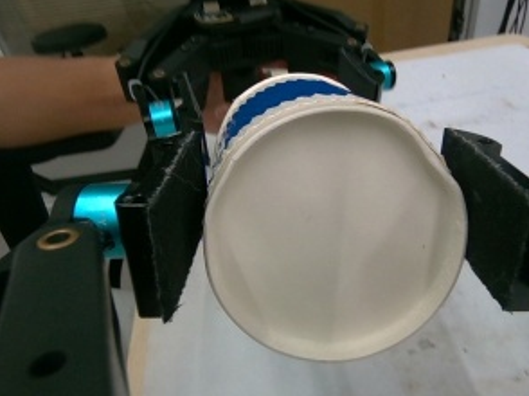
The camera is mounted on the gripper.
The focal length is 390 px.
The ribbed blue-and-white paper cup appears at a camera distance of 83 millimeters.
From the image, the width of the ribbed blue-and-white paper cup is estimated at 56 millimeters.
